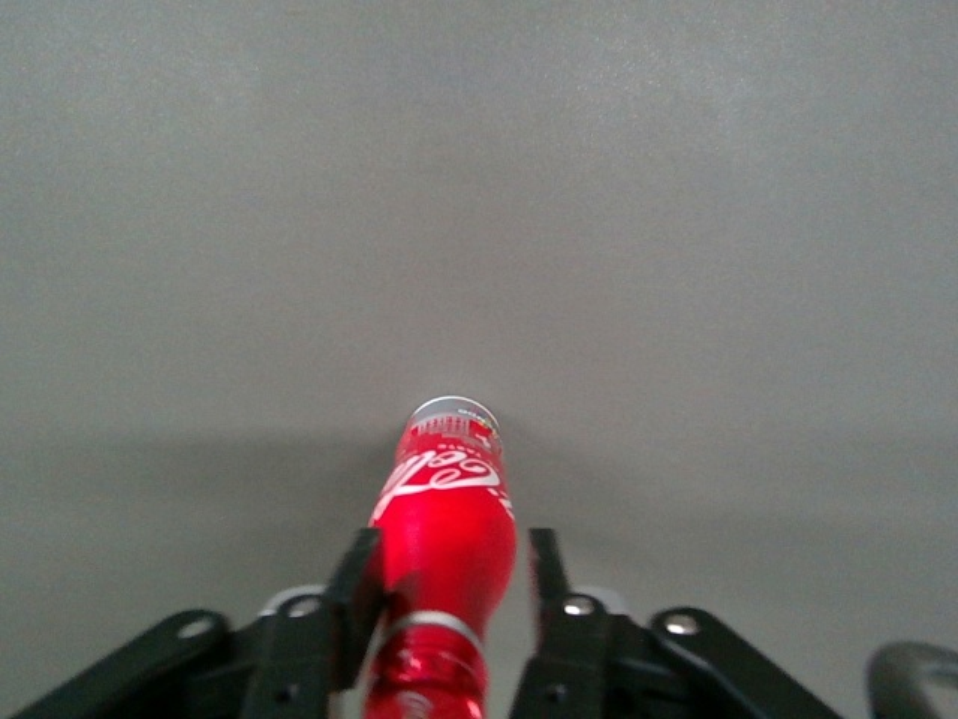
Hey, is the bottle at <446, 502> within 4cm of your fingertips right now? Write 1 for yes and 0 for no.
1

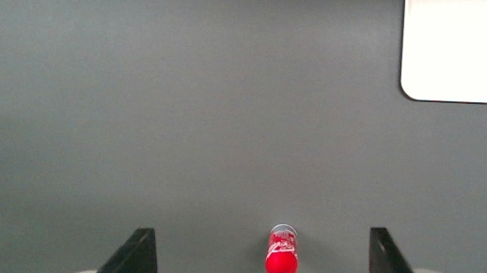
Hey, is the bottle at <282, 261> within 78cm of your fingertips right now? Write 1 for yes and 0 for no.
1

